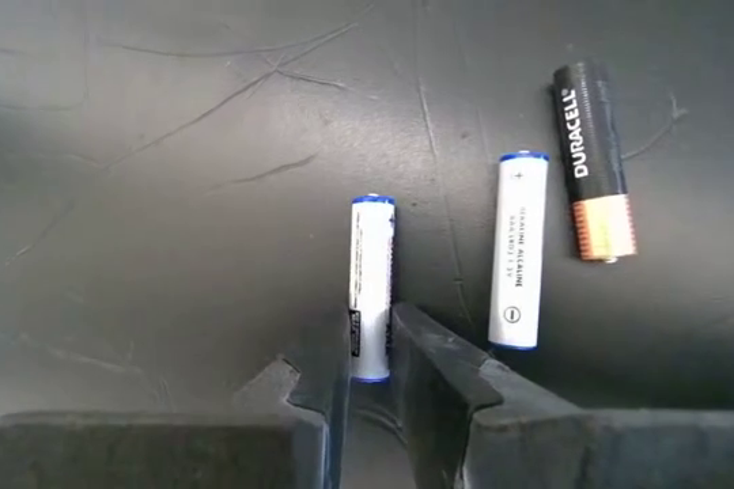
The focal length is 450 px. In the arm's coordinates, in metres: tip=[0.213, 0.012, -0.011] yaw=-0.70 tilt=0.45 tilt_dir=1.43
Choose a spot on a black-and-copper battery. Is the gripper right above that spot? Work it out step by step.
Black-and-copper battery: pixel (594, 155)
Spot straight below the gripper: (371, 321)
Error right in the image: about 0.050 m
Error up in the image: about 0.038 m
Image right, in the arm's axes = (cos(yaw), sin(yaw)) = (cos(-0.70), sin(-0.70)) = (0.765, -0.644)
Image up, in the arm's axes = (-sin(yaw), cos(yaw)) = (0.644, 0.765)
Move = error right * image right + error up * image up = 0.050 * (0.765, -0.644) + 0.038 * (0.644, 0.765) = (0.063, -0.003) m
Goal = tip + move = (0.213, 0.012) + (0.063, -0.003) = (0.276, 0.009) m
Distance to move = sqrt(0.063^2 + (-0.003)^2) = 0.063 m
Lined up (within 0.02 m)? 0.063 >= 0.02, so no
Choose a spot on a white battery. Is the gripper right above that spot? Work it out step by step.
White battery: pixel (371, 284)
Spot straight below the gripper: (371, 321)
Error right in the image: about 0.001 m
Error up in the image: about 0.010 m
Image right, in the arm's axes = (cos(yaw), sin(yaw)) = (cos(-0.70), sin(-0.70)) = (0.765, -0.644)
Image up, in the arm's axes = (-sin(yaw), cos(yaw)) = (0.644, 0.765)
Move = error right * image right + error up * image up = 0.001 * (0.765, -0.644) + 0.010 * (0.644, 0.765) = (0.007, 0.007) m
Goal = tip + move = (0.213, 0.012) + (0.007, 0.007) = (0.220, 0.019) m
Distance to move = sqrt(0.007^2 + 0.007^2) = 0.010 m
Lined up (within 0.02 m)? 0.010 < 0.02, so yes
